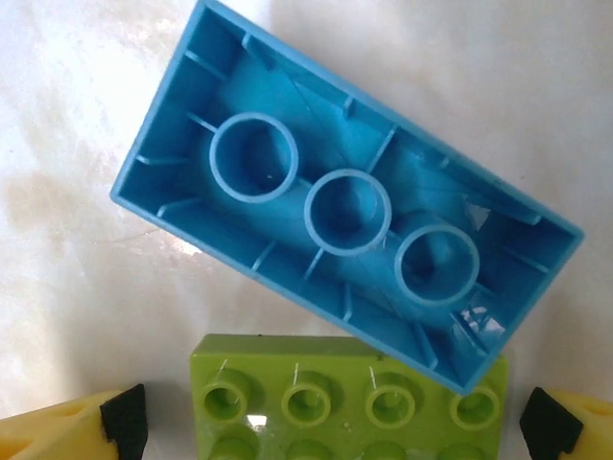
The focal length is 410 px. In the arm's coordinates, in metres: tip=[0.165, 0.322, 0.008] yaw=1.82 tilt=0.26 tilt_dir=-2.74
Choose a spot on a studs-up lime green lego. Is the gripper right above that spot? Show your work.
Studs-up lime green lego: pixel (343, 433)
Spot straight below the gripper: (335, 410)
Offset right in the picture ≈ 0.002 m
Offset up in the picture ≈ 0.000 m
Picture right, in the arm's axes = (cos(yaw), sin(yaw)) = (cos(1.82), sin(1.82)) = (-0.247, 0.969)
Picture up, in the arm's axes = (-sin(yaw), cos(yaw)) = (-0.969, -0.247)
Move = offset right × picture right + offset up × picture up = 0.002 × (-0.247, 0.969) + 0.000 × (-0.969, -0.247) = (0.000, 0.002) m
Target = tip + move = (0.165, 0.322) + (0.000, 0.002) = (0.165, 0.324) m
Distance to move = √(0.000² + 0.002²) = 0.002 m
Lined up (within 0.02 m)? 0.002 < 0.02, so yes
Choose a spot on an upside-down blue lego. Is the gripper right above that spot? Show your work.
Upside-down blue lego: pixel (343, 220)
Spot straight below the gripper: (335, 410)
Offset right in the picture ≈ 0.002 m
Offset up in the picture ≈ 0.045 m
Picture right, in the arm's axes = (cos(yaw), sin(yaw)) = (cos(1.82), sin(1.82)) = (-0.247, 0.969)
Picture up, in the arm's axes = (-sin(yaw), cos(yaw)) = (-0.969, -0.247)
Move = offset right × picture right + offset up × picture up = 0.002 × (-0.247, 0.969) + 0.045 × (-0.969, -0.247) = (-0.044, -0.009) m
Target = tip + move = (0.165, 0.322) + (-0.044, -0.009) = (0.121, 0.313) m
Distance to move = √((-0.044)² + (-0.009)²) = 0.045 m
Lined up (within 0.02 m)? 0.045 ≥ 0.02, so no
